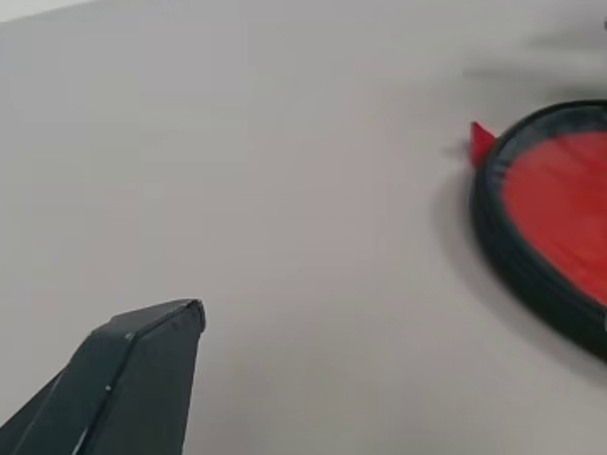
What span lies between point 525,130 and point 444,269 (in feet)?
0.305

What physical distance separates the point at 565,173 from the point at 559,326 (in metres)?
0.093

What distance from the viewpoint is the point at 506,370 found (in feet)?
0.722

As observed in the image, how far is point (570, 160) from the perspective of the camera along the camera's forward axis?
30.5cm

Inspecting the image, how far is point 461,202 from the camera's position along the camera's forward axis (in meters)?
0.293

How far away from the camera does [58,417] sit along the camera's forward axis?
66 millimetres

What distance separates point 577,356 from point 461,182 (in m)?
0.108

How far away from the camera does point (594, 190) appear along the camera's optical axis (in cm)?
28.8

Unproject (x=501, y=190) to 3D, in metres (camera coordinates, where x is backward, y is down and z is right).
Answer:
(-0.276, -0.015, 0.084)

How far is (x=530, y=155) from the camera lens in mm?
304

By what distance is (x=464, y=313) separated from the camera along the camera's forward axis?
0.241m

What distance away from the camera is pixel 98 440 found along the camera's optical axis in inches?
2.53

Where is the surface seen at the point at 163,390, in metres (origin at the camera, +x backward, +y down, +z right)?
(-0.084, 0.021, -0.017)

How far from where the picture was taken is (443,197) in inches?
11.67

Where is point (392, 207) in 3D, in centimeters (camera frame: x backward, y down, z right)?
(-29.0, -0.8, 3.9)
